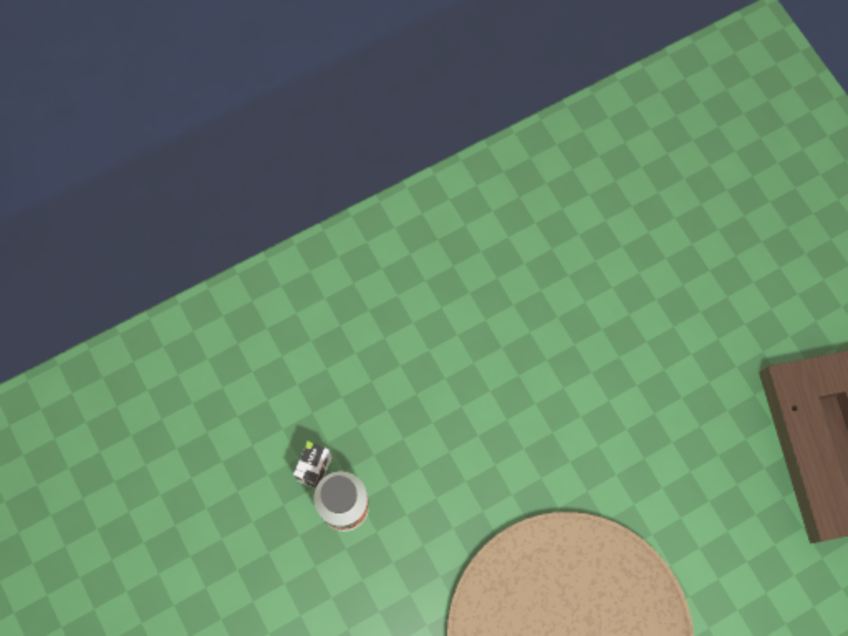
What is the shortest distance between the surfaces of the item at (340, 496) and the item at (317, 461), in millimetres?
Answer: 5
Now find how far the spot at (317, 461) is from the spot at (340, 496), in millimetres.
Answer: 65
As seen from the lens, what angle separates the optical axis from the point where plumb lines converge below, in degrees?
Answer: 16
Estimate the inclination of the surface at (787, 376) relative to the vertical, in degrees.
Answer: 90
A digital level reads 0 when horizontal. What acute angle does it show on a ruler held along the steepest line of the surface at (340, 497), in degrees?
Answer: 0
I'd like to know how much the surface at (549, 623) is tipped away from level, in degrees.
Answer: 0
